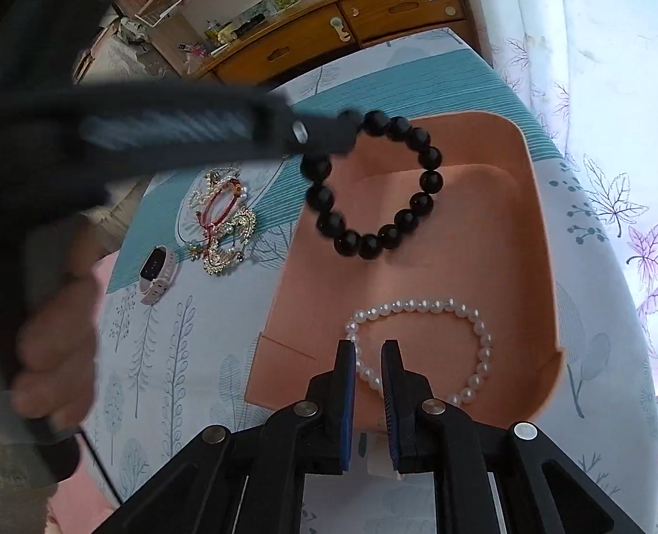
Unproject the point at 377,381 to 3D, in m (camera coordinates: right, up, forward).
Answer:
(0.024, -0.059, 0.144)

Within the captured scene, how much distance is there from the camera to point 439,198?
181mm

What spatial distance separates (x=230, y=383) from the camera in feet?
0.657

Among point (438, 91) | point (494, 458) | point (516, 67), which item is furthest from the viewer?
point (516, 67)

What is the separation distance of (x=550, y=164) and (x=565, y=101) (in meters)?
0.326

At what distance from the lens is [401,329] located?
0.154m

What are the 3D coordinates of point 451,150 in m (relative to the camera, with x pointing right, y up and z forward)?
(0.079, 0.079, 0.176)

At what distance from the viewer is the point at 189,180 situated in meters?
0.430

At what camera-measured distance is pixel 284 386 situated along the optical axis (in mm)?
137

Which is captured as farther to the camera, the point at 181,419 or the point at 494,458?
the point at 181,419

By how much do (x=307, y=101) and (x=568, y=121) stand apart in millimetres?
338

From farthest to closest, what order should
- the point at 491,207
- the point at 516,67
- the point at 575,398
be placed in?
the point at 516,67 > the point at 491,207 > the point at 575,398

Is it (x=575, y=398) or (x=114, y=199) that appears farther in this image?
(x=114, y=199)

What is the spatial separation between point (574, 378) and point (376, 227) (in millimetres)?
150

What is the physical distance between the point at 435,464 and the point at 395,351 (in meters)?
0.049

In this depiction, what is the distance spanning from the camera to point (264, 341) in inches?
5.42

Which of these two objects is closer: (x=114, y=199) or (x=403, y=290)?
(x=403, y=290)

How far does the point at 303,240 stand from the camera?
0.161 metres

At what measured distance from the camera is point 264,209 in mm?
276

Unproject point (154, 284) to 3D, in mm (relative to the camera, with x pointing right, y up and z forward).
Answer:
(-200, -17, 297)

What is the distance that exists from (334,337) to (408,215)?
3.29 inches

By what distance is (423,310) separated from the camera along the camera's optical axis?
0.151 meters

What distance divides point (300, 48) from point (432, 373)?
98.8cm
